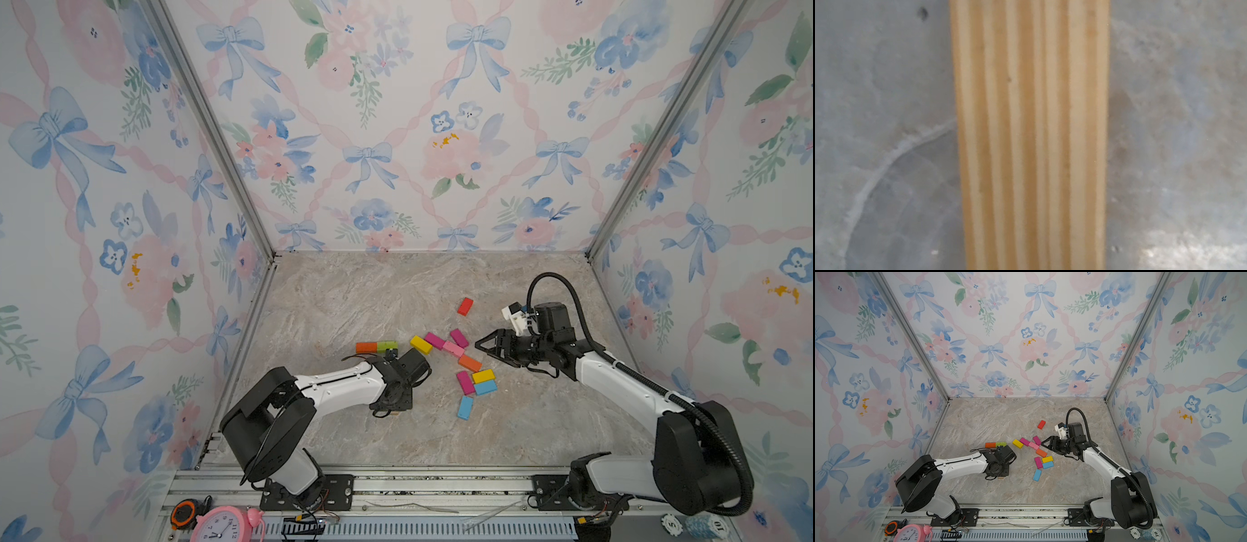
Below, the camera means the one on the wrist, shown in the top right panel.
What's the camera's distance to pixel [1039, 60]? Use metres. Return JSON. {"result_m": 0.064}
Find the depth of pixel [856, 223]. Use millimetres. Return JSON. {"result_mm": 86}
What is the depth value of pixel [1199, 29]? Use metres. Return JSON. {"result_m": 0.076}
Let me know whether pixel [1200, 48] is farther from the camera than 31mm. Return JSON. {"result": true}
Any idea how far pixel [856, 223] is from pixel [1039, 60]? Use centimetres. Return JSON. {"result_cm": 5.8}
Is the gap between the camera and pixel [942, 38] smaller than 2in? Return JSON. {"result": false}
